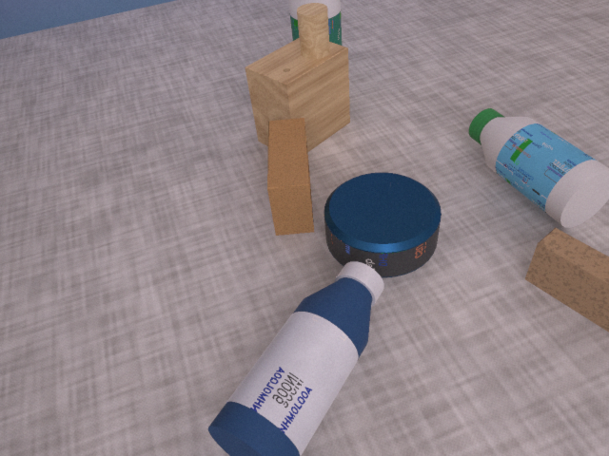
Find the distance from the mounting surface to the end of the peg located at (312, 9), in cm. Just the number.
4
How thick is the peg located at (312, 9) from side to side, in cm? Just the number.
3
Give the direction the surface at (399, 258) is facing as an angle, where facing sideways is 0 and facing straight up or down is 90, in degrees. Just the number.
0
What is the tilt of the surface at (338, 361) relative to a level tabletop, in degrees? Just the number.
56
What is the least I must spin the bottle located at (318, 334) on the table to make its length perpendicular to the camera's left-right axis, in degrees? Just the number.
37
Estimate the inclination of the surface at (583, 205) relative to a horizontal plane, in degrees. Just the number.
90
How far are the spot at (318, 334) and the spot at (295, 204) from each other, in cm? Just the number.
13
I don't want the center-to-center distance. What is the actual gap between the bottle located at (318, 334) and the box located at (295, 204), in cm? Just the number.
6
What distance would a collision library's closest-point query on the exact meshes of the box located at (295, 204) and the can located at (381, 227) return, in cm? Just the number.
1
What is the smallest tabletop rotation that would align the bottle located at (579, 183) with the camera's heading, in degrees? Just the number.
20
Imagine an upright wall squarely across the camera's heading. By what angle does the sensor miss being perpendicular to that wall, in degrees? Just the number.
45
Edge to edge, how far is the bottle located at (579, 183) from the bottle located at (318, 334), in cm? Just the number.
14
